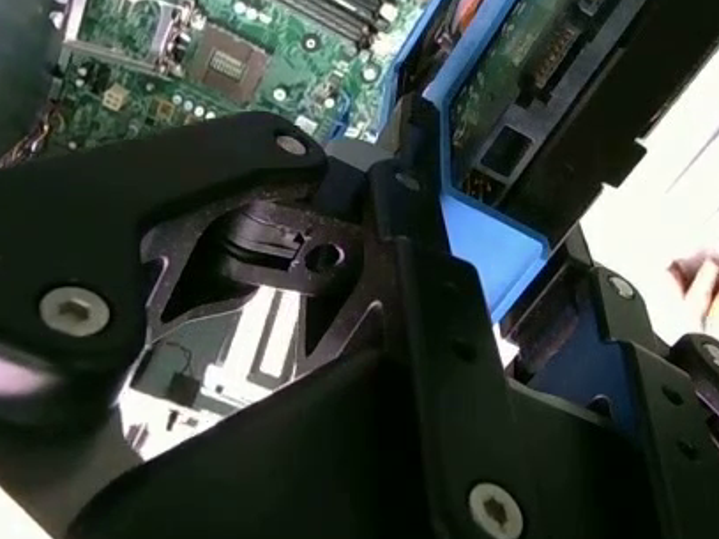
Prompt: The spot at pixel (22, 241) closer than 6 cm to the lens? True or false?
Response: False

Prompt: The spot at pixel (188, 407) closer than 90 cm to the lens? True or false?
Response: True

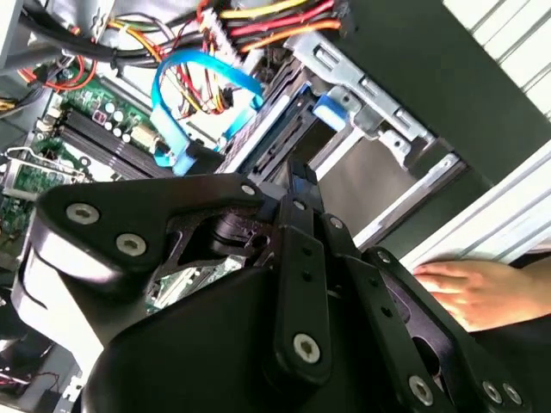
Prompt: The spot at pixel (209, 206) closer than 6 cm to the lens? True or false?
Response: False

Prompt: The spot at pixel (24, 389) closer than 20 cm to the lens? True or false?
Response: False

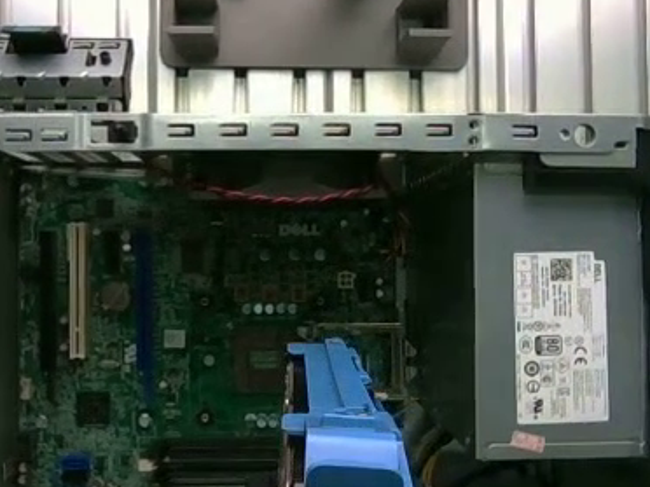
Prompt: The spot at pixel (182, 42) closer than 70 cm to the lens? True or false?
Response: True

Prompt: The spot at pixel (21, 51) closer than 23 cm to the lens? True or false?
Response: False

